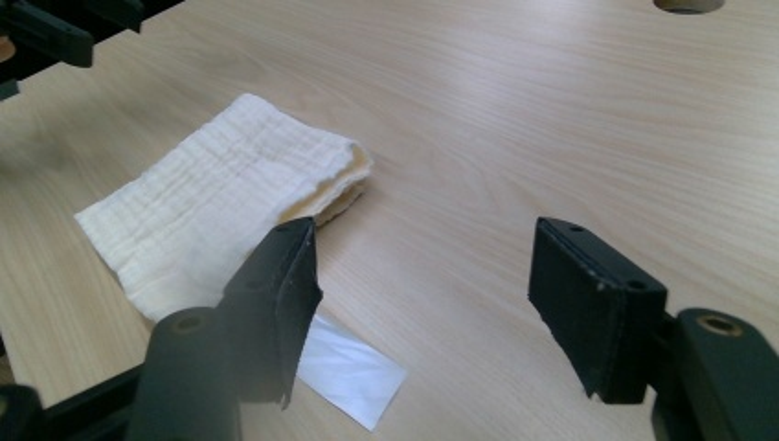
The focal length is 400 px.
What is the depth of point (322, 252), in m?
0.223
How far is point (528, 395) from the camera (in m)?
0.159
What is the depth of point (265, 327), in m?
0.069
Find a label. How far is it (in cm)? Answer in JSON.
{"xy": [346, 368], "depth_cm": 17.7}
